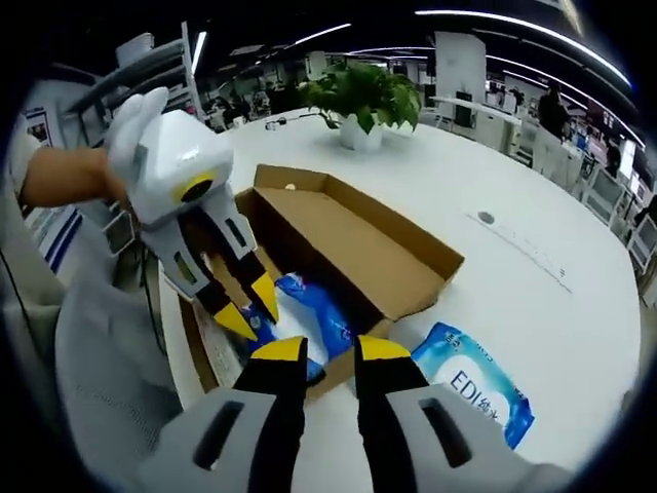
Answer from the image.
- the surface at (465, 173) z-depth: 50.3cm.
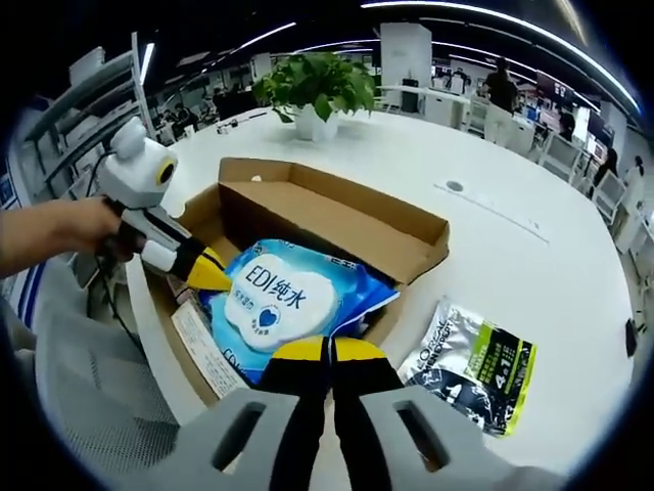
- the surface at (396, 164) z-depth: 47.2cm.
